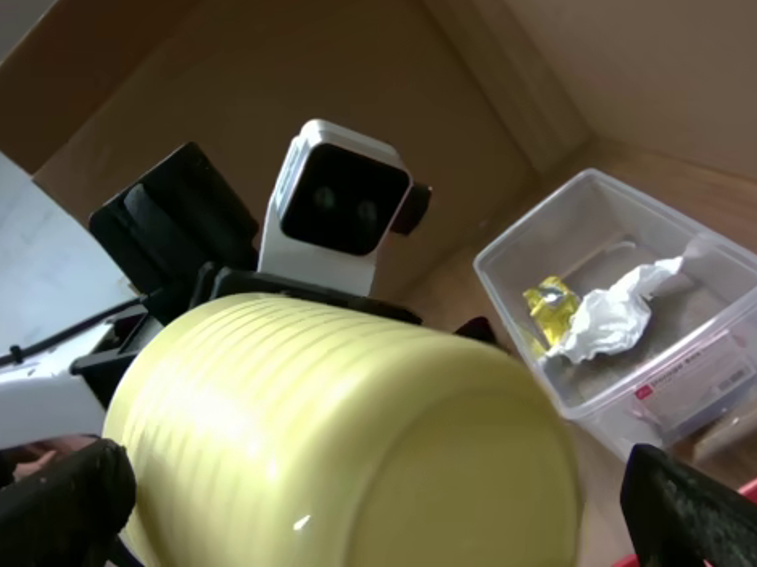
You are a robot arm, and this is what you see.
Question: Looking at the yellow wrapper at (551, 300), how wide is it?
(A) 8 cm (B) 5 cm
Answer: B

